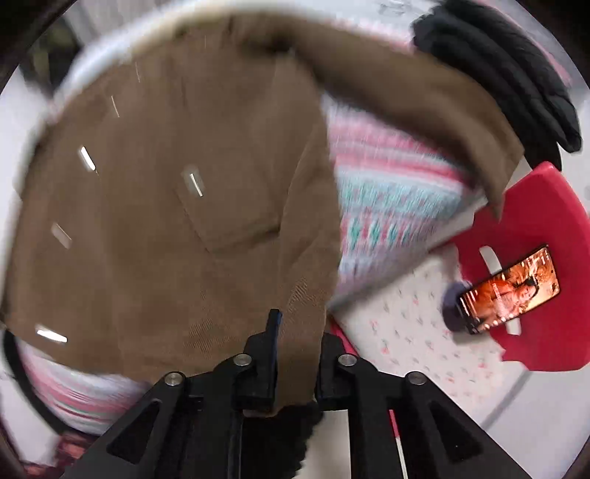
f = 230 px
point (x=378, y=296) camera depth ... 27.5 centimeters
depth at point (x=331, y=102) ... 19.1 centimeters
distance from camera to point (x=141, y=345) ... 11.6 centimeters
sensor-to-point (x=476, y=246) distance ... 27.9 centimeters
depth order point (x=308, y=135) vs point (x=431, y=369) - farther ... Point (x=431, y=369)
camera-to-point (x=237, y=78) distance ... 15.6 centimeters
